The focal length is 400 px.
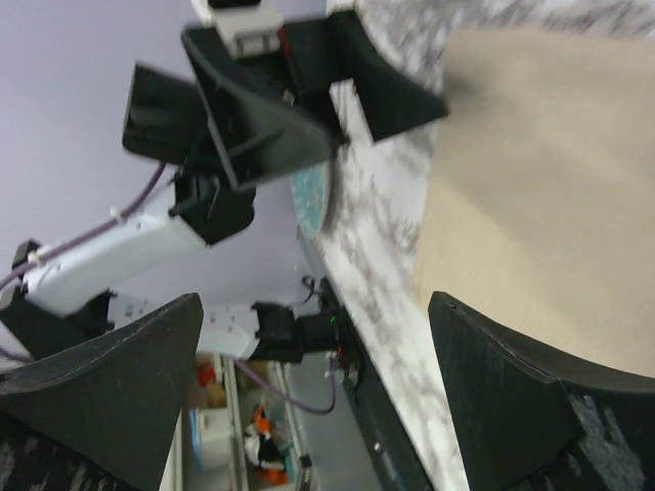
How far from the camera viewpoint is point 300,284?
3.027 feet

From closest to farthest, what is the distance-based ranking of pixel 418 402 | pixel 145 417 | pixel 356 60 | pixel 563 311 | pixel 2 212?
1. pixel 145 417
2. pixel 563 311
3. pixel 356 60
4. pixel 418 402
5. pixel 2 212

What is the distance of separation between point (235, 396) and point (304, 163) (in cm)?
251.0

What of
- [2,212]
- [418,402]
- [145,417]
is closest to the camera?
[145,417]

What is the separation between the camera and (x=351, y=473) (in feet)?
2.17

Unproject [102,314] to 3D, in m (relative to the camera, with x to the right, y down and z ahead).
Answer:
(-0.269, 0.079, 0.471)

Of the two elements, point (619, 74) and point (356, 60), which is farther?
point (356, 60)

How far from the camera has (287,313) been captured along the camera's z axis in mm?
614

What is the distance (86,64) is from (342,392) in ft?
2.10

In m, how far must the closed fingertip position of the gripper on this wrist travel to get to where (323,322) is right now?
0.49

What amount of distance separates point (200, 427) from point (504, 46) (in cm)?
243.8

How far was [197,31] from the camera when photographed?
0.23 metres

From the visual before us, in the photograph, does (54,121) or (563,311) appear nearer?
(563,311)

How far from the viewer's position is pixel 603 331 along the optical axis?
21.4cm

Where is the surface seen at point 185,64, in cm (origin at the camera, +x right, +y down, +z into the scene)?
(-22.6, -28.6, 62.3)

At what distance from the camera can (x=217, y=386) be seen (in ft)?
8.51

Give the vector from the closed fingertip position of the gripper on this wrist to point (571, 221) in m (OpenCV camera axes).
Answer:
(0.144, -0.035, 0.079)

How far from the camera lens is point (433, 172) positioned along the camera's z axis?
0.36 m

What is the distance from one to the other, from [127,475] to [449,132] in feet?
1.03

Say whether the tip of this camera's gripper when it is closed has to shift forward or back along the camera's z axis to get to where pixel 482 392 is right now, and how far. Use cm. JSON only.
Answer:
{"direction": "back", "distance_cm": 5.1}

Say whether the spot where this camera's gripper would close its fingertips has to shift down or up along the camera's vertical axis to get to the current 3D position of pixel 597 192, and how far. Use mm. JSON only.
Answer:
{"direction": "up", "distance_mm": 49}

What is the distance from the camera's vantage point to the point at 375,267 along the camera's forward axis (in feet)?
1.65

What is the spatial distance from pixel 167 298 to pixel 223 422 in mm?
1696

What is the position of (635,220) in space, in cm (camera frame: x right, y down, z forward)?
(14.9, -1.3, 19.4)

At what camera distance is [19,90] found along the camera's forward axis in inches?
22.78

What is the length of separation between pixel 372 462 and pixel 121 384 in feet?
1.80

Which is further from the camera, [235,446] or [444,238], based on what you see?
[235,446]
